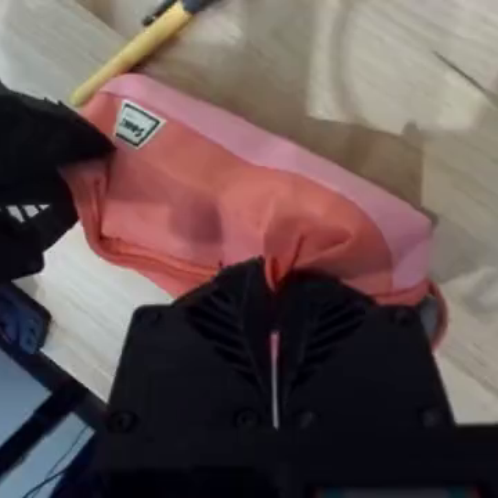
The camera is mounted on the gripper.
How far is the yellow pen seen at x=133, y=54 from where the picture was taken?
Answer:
The distance from the camera to the yellow pen seen at x=133, y=54 is 283 millimetres.
